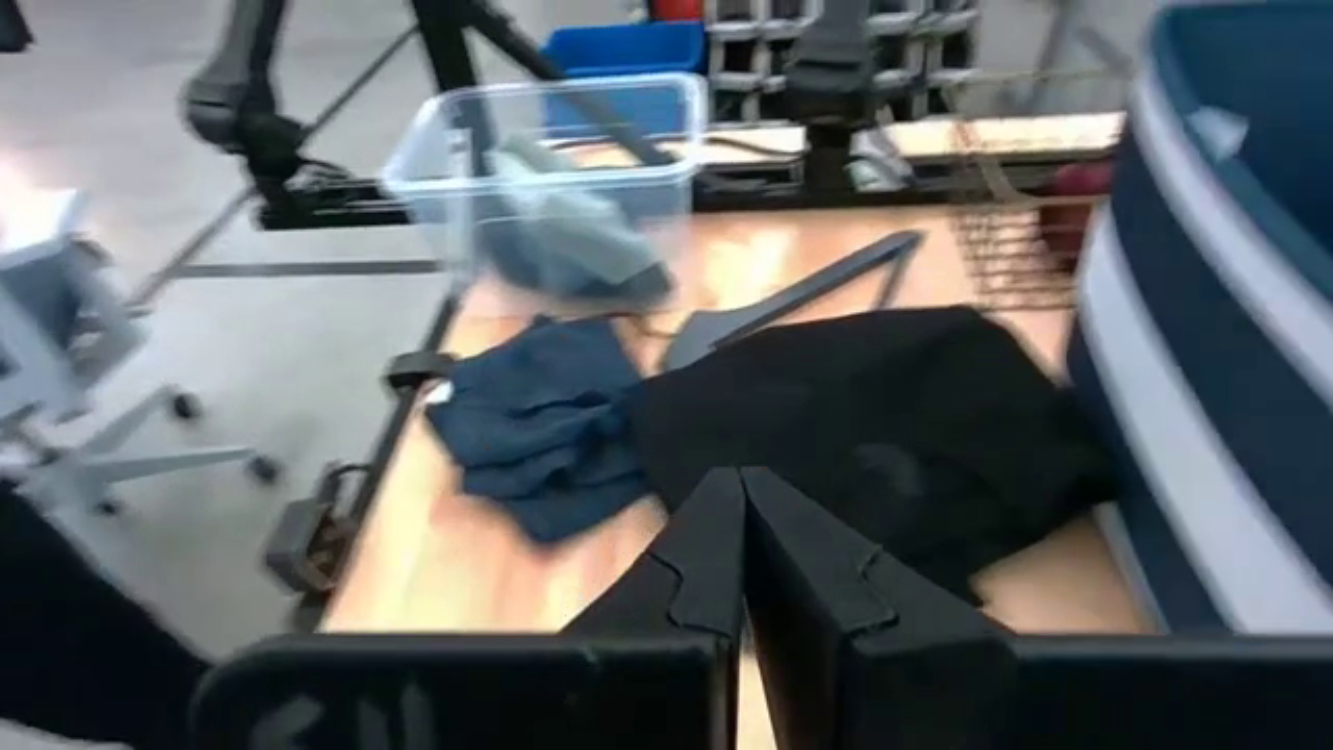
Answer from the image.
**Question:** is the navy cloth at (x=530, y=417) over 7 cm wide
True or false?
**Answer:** True

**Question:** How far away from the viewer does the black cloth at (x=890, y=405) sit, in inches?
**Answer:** About 17.7 in

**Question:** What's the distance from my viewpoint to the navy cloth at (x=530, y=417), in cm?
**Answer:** About 48.1 cm

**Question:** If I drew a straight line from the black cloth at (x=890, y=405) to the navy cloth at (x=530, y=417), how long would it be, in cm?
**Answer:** About 24.9 cm

